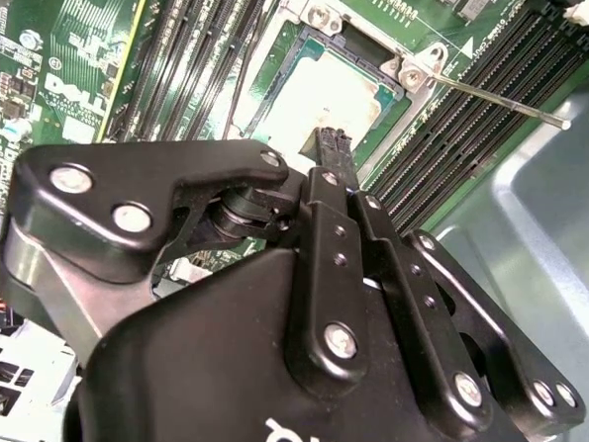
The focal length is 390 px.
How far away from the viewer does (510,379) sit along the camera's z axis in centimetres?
9.4

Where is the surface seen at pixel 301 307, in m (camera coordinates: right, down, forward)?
(0.001, 0.016, 0.073)

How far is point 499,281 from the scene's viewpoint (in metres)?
0.167

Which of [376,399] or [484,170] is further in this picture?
[484,170]

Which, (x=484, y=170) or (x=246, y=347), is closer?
(x=246, y=347)

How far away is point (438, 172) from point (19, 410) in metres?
0.259

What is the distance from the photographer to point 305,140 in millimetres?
182

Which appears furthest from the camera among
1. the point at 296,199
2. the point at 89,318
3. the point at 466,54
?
the point at 466,54

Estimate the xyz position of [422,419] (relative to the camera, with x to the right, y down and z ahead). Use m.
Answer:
(0.023, 0.036, 0.070)

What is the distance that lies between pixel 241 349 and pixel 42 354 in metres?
0.235

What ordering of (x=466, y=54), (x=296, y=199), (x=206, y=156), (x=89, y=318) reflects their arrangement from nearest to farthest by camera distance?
(x=89, y=318), (x=206, y=156), (x=296, y=199), (x=466, y=54)

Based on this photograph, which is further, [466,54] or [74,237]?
[466,54]

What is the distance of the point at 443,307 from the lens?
0.095 m

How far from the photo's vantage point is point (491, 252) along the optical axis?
0.583 feet

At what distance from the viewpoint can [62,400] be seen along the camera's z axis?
18.4 centimetres

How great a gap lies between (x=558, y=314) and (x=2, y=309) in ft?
0.864

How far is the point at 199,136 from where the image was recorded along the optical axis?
187 millimetres

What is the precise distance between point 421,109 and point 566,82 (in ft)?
0.206

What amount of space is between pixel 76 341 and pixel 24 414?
0.667 ft

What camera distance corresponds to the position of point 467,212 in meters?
0.203

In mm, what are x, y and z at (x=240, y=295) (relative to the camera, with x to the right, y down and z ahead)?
(-10, 14, 75)

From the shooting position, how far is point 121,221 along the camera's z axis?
7.0 centimetres
